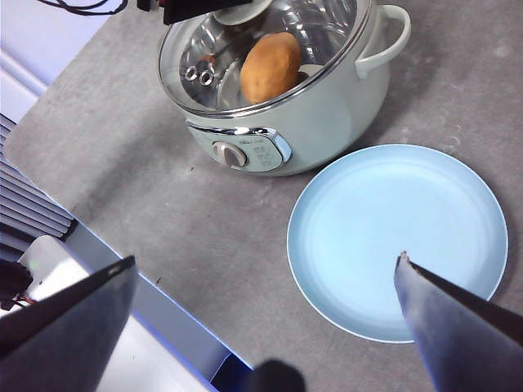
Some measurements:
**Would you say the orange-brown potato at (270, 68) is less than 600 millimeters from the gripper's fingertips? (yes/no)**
Yes.

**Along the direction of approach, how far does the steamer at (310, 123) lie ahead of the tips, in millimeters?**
Close to 244 millimeters.

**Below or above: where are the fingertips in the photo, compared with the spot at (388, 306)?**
In the photo, the fingertips are above the spot at (388, 306).

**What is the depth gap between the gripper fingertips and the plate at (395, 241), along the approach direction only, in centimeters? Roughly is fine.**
Close to 21 centimeters.

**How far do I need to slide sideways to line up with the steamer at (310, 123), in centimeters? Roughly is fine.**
It's 4 centimeters to the right.

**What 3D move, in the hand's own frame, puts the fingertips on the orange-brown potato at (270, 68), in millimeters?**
You'd move 3 millimeters to the right, 56 millimeters up and 314 millimeters forward.

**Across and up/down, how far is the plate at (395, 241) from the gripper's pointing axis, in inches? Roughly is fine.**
The alignment correction needed for the plate at (395, 241) in the tool frame is 5 inches to the right and 4 inches down.

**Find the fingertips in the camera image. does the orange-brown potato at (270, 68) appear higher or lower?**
The orange-brown potato at (270, 68) is higher in the camera image.

